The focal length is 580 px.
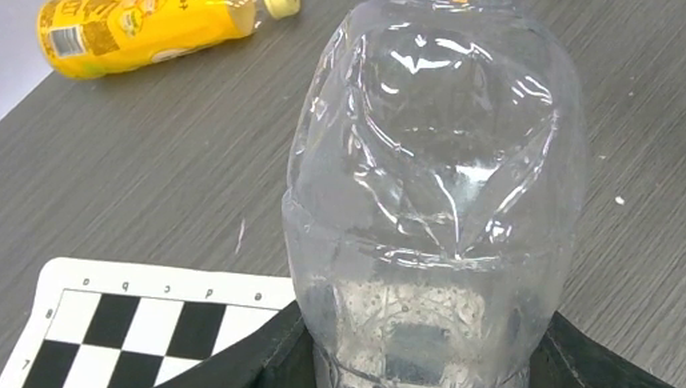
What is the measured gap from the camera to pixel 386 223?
87 mm

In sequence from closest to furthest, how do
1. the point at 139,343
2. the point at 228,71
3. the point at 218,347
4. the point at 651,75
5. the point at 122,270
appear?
1. the point at 651,75
2. the point at 218,347
3. the point at 139,343
4. the point at 122,270
5. the point at 228,71

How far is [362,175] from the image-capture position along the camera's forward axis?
8.9cm

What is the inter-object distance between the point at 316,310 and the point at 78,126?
502 mm

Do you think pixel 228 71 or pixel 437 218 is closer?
pixel 437 218

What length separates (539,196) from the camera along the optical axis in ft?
0.282

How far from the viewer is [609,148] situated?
12.13 inches

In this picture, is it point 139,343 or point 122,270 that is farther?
point 122,270

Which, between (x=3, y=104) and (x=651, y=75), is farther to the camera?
(x=3, y=104)

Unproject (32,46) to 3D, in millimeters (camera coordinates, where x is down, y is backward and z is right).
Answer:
(-142, -616, -295)

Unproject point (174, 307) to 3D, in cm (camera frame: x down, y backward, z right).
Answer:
(7.4, -39.0, -10.8)

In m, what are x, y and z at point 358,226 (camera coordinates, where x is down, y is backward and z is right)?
(0.005, -0.089, 0.003)

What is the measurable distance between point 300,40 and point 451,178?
404 mm

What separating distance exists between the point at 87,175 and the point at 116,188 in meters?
0.041

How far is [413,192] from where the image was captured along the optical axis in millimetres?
86

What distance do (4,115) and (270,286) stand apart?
411mm

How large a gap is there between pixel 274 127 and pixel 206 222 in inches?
3.28

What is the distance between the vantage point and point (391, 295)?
8.7 centimetres

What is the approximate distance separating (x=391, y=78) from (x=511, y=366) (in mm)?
50

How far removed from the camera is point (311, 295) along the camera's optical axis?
0.322 ft

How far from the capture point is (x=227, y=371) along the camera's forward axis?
0.094 m

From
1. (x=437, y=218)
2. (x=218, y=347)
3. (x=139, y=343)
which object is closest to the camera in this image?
(x=437, y=218)

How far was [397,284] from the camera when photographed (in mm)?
87
